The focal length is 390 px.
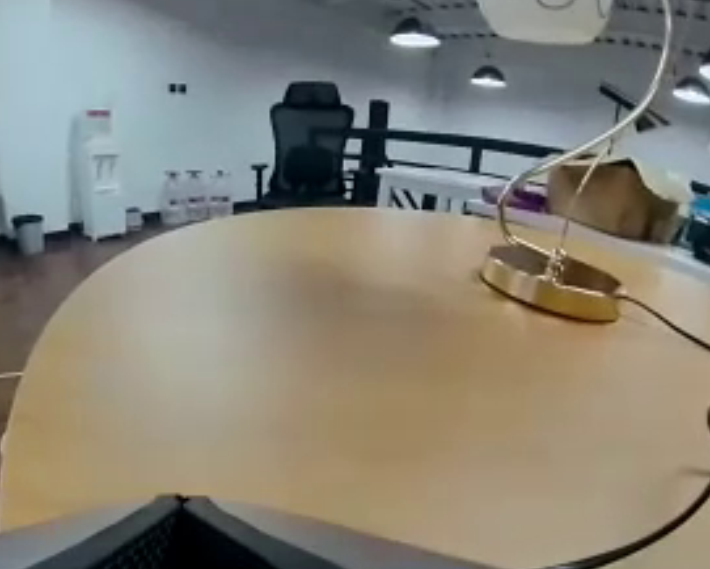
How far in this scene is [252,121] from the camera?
169.66 inches

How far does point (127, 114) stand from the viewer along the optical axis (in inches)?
121.65

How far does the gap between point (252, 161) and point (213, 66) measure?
1.16m

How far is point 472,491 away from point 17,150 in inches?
139.74

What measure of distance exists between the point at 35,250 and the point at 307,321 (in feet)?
10.42

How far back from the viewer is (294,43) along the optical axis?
4.45 m

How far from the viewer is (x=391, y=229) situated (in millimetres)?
647

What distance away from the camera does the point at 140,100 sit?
3.16 meters

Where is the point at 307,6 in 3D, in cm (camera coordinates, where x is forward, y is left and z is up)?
(444.8, 31.9, 337.8)

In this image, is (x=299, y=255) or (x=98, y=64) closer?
(x=299, y=255)

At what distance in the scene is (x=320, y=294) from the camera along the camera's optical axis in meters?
0.35

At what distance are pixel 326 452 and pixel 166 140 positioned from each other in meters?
4.07

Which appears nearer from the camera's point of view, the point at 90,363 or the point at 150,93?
the point at 90,363

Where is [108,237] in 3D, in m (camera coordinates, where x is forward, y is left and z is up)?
(2.957, 2.074, 0.448)

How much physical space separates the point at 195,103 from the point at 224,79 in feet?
1.47

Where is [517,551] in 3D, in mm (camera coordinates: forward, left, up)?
(141, -69, -96)

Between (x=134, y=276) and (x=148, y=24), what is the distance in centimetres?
392.9

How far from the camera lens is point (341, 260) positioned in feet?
1.48

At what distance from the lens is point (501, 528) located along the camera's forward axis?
0.15 metres

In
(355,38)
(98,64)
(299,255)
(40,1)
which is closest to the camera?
(299,255)

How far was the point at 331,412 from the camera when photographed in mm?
198

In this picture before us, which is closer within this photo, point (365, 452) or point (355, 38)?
point (365, 452)

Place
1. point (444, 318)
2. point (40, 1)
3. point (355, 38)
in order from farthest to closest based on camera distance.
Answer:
point (355, 38) → point (40, 1) → point (444, 318)
